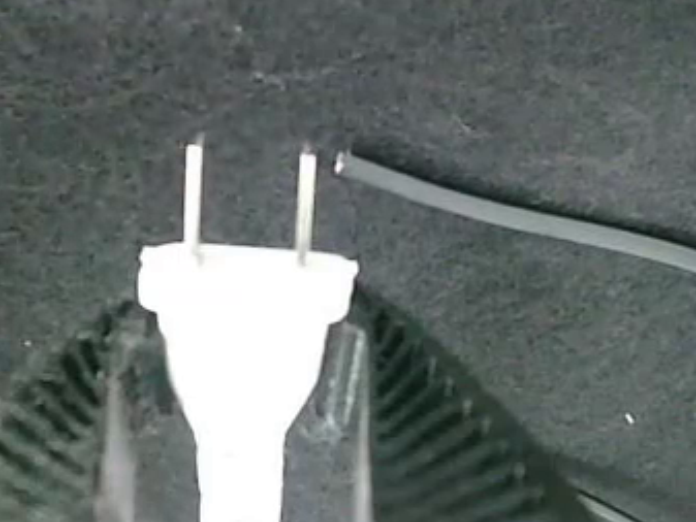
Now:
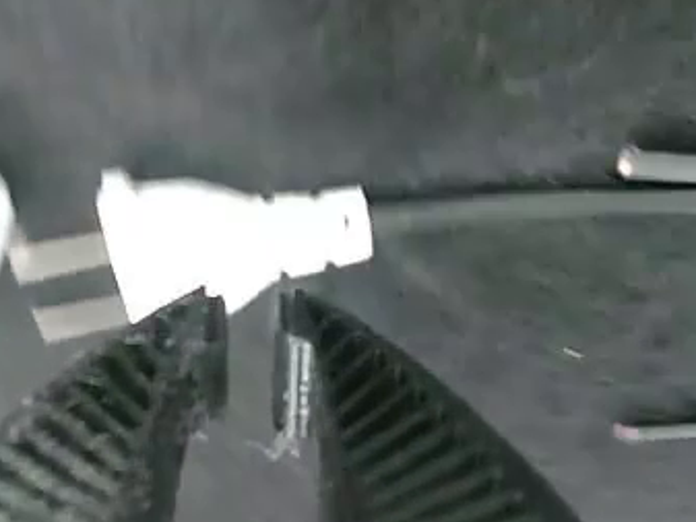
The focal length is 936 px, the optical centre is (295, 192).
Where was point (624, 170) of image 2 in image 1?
[338, 168]
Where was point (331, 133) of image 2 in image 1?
[105, 77]
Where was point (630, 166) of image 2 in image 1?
[343, 165]
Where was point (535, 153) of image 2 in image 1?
[275, 140]
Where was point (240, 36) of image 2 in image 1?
out of view
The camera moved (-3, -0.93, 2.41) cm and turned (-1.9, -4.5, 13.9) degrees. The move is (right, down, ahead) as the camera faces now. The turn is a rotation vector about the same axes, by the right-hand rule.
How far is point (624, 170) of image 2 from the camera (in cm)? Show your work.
Match in image 1: (338, 168)
Lens distortion: small
Without the rotation = (338, 168) rotated by (1.9, 4.5, -13.9) degrees = (401, 118)
Shift in x = 401 - 624 = -223 px
Pixels from centre = 401 - 295 = 106 px
Depth = (focal length · move right - pixels from centre · move ahead) / shift = (936 · (-3) - 106 · 2.41) / (-223) = (-2808 - 255.46) / (-223) = -3063.46 / (-223) = 13.7 cm
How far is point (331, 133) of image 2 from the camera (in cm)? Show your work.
Match in image 1: (105, 77)
Lens distortion: small
Without the rotation = (105, 77) rotated by (1.9, 4.5, -13.9) degrees = (154, 87)
Shift in x = 154 - 331 = -177 px
Pixels from centre = 154 - 295 = -141 px
Depth = (focal length · move right - pixels from centre · move ahead) / shift = (936 · (-3) - (-141) · 2.41) / (-177) = (-2808 - (-339.81)) / (-177) = -2468.19 / (-177) = 13.9 cm
